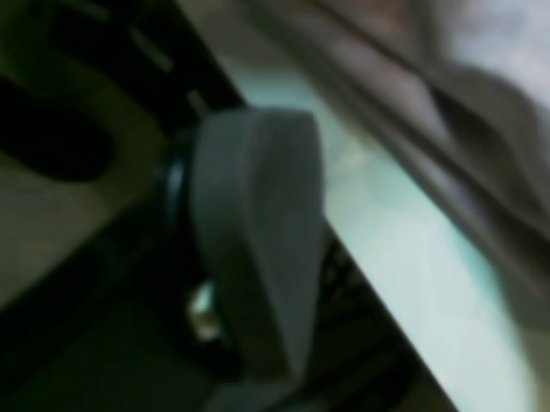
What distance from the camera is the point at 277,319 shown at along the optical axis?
0.090 metres

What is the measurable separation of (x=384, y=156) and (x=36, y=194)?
1.112 metres

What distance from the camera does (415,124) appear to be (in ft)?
0.547

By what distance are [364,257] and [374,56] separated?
0.182ft

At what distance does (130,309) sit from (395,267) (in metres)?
0.109

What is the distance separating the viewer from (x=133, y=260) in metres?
0.081

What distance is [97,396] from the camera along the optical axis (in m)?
0.074

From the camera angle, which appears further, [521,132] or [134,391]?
[521,132]

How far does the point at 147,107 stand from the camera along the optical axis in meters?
1.101

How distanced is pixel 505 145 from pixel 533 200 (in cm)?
1.6

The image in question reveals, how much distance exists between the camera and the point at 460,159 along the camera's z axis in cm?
16.1

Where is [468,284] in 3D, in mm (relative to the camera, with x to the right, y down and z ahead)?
(52, 21, 167)

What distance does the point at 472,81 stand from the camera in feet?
0.482

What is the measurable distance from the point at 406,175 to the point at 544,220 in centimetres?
4.2

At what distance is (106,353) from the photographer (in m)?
0.076

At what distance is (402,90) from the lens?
168 millimetres

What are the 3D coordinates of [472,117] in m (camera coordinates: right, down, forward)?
(0.051, -0.023, 0.160)

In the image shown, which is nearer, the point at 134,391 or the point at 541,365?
the point at 134,391

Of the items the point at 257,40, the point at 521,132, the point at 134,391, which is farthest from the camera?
the point at 257,40

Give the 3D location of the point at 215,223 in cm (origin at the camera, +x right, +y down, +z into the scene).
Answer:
(-0.6, 0.2, 8.3)

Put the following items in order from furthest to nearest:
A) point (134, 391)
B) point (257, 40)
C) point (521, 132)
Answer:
point (257, 40) > point (521, 132) > point (134, 391)
